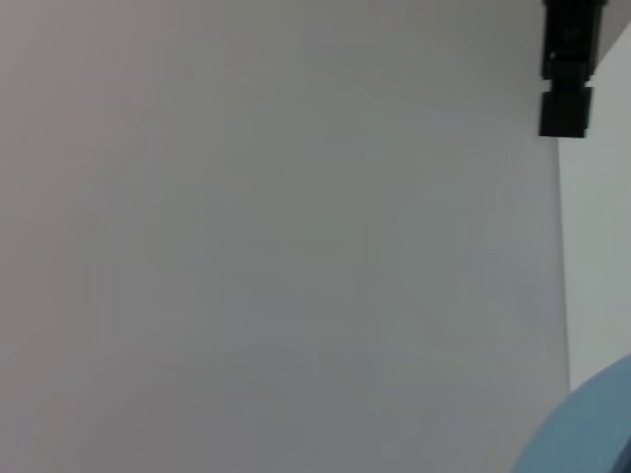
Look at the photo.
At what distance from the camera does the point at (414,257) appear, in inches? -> Relative to the camera, the point at (414,257) sits at a depth of 21.9 in.
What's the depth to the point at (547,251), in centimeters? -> From the lens, the point at (547,251) is about 60.1 cm away.
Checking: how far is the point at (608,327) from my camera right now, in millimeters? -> The distance from the camera to the point at (608,327) is 500 mm.
